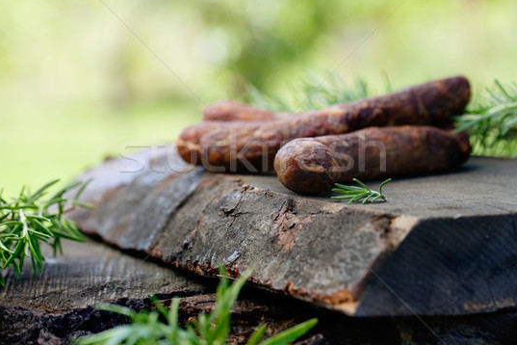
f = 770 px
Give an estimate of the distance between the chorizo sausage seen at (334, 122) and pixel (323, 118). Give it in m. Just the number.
0.006
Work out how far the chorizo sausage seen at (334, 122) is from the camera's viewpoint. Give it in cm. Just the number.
38.6
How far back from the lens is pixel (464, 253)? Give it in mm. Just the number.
303
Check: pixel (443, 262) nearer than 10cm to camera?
no
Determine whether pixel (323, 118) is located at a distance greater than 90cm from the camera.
no
